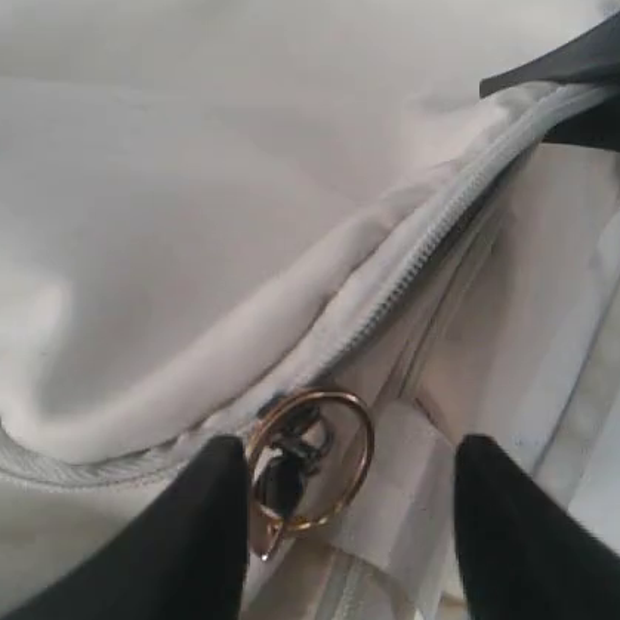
Query: how much to move the arm left or right and up or down so it lines up with the bag @ <394, 296>
No need to be exact.
Result: right: 1 centimeter and up: 2 centimeters
Query: Along the gripper's forward direction, how far do the fingertips have left to the bag @ <394, 296>? No need to be exact.
Result: 4 centimeters
